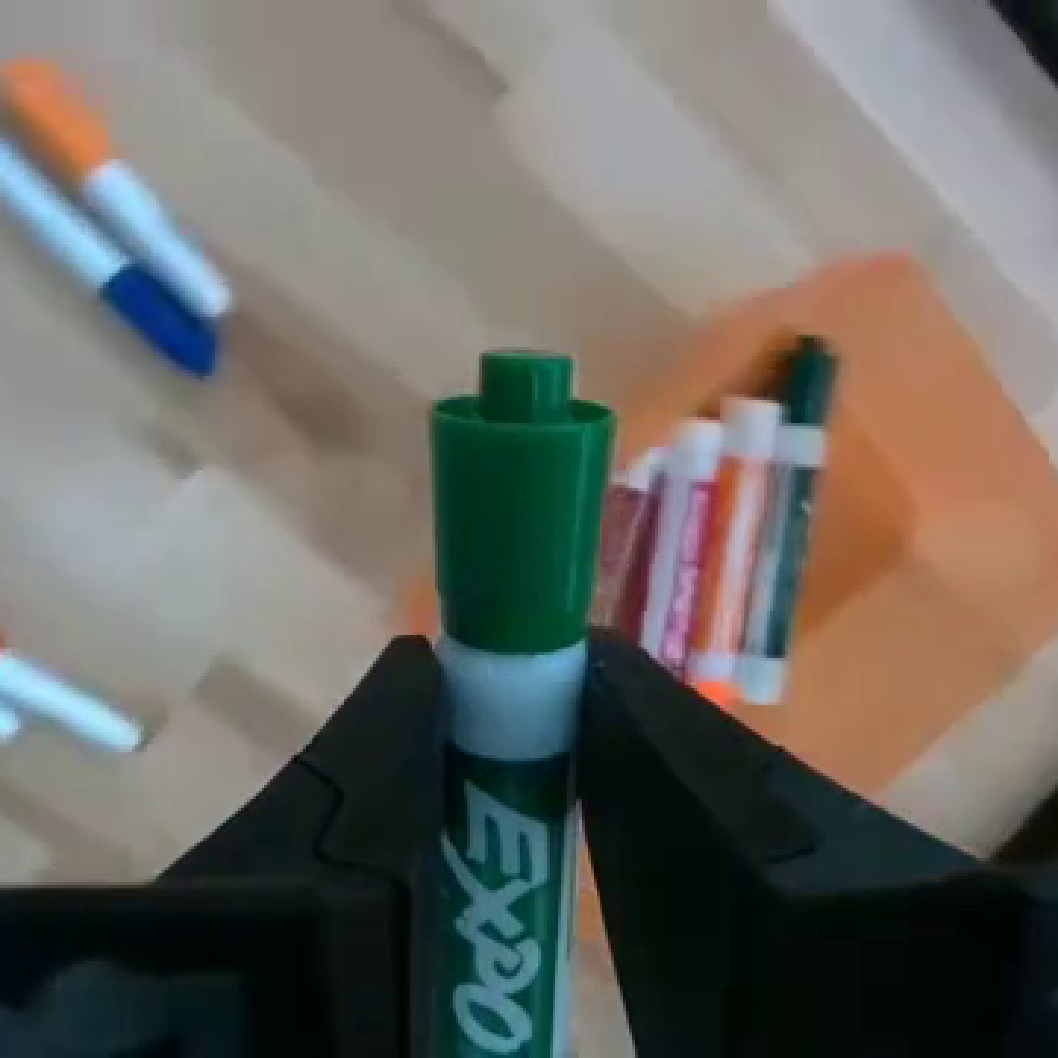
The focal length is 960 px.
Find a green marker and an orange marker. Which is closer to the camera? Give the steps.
Green marker: at (812, 365), depth ~ 30.3 cm
Orange marker: at (57, 116), depth ~ 26.5 cm
Compare the depths: 26.5 < 30.3
Closer to the camera: orange marker
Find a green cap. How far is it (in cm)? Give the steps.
Position in the image: (518, 439)
Opposite edges: (523, 354), (523, 653)
Size in the image = 653 - 354 = 299 px
Actual size ~ 2.9 cm
Depth = focal length * actual size / size in the image = 960 * 2.9 / 299 = 9.3 cm
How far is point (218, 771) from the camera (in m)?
0.32
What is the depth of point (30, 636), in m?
0.30
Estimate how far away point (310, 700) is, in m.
0.32
